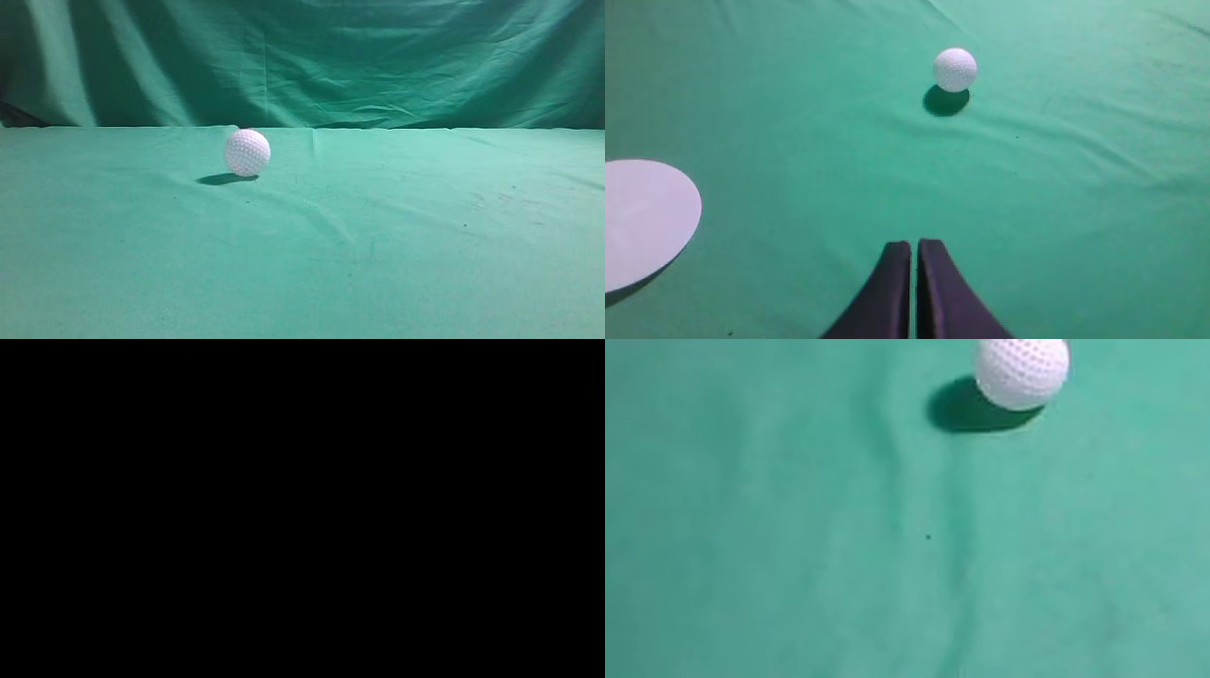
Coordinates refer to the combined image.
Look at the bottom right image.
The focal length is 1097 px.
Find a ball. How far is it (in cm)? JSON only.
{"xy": [1022, 362], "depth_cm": 45.4}
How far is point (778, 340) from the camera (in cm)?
54.4
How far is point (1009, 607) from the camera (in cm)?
40.6
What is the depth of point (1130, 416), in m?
0.468
